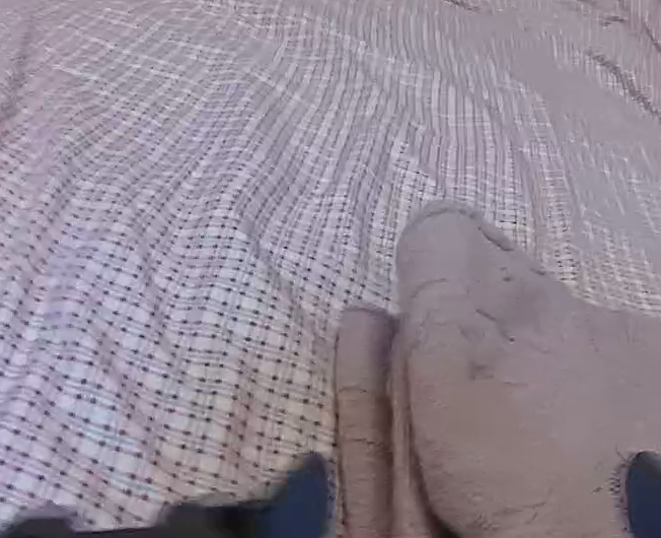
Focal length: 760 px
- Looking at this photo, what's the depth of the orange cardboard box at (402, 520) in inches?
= no orange cardboard box visible
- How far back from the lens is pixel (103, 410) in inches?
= 9.3
